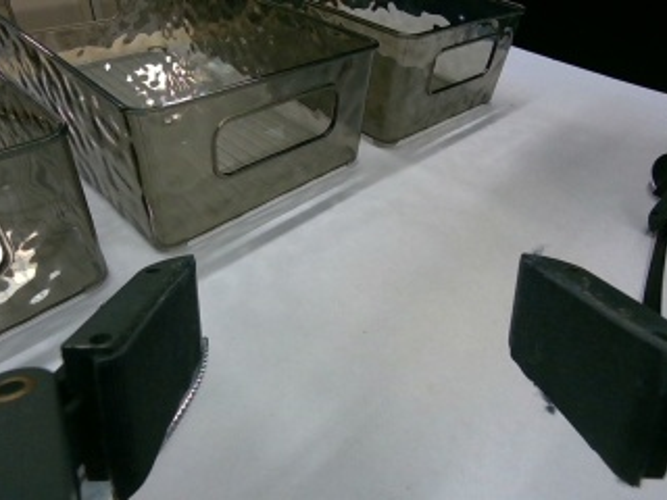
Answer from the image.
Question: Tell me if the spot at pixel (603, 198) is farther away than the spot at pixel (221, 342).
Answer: yep

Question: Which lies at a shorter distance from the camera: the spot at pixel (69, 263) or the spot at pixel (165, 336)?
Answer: the spot at pixel (165, 336)

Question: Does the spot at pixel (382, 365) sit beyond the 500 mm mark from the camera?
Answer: nope

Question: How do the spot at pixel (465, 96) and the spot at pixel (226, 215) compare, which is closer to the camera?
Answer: the spot at pixel (226, 215)

